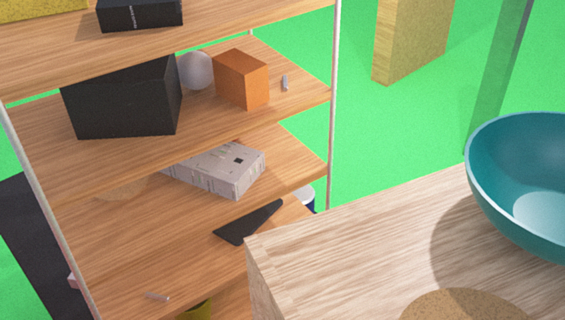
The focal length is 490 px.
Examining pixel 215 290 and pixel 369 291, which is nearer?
pixel 369 291

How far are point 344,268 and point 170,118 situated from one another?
13.85 inches

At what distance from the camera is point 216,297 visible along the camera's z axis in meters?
0.972

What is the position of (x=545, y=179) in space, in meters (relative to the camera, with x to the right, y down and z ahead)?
(0.225, 0.017, 0.419)

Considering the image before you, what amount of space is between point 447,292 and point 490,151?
0.450 ft

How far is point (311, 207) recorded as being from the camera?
3.485 ft

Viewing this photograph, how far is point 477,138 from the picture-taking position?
397 millimetres

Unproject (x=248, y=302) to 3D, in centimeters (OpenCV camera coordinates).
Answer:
(-6.6, 27.9, 96.1)

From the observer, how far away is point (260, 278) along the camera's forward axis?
36.8 centimetres

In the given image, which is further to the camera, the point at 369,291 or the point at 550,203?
the point at 550,203

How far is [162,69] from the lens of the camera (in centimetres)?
61.1

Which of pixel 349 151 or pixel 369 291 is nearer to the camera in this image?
pixel 369 291

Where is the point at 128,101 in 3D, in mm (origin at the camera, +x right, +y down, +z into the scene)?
(-190, -73, 606)

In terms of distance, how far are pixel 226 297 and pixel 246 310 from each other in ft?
0.166

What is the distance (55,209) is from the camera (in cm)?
56.0

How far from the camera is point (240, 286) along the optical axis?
0.990 m

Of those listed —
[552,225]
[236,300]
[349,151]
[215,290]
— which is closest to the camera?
[552,225]

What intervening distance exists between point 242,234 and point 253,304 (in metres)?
0.464

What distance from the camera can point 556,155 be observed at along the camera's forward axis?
0.421m

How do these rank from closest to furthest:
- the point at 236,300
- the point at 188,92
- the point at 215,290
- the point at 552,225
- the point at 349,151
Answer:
the point at 552,225, the point at 188,92, the point at 215,290, the point at 236,300, the point at 349,151

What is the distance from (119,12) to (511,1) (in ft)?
5.509

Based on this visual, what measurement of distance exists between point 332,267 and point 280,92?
0.401m

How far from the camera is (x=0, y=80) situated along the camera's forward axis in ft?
1.543
